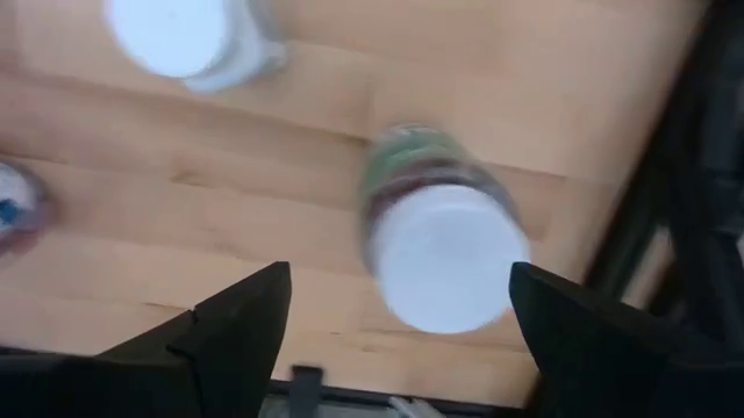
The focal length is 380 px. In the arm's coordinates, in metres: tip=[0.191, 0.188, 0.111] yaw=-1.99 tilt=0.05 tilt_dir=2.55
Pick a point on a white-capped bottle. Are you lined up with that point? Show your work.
White-capped bottle: pixel (448, 246)
Going straight down, the gripper lands at: (401, 246)
Offset right in the picture: about 0.016 m
Offset up in the picture: about -0.002 m
Picture right, in the arm's axes = (cos(yaw), sin(yaw)) = (cos(-1.99), sin(-1.99)) = (-0.407, -0.913)
Picture up, in the arm's axes = (-sin(yaw), cos(yaw)) = (0.913, -0.407)
Move = offset right * picture right + offset up * picture up = 0.016 * (-0.407, -0.913) + (-0.002) * (0.913, -0.407) = (-0.008, -0.014) m
Target = tip + move = (0.191, 0.188) + (-0.008, -0.014) = (0.183, 0.174) m
Length of the move = sqrt((-0.008)^2 + (-0.014)^2) = 0.016 m
Lined up (within 0.02 m)? 0.016 < 0.02, so yes
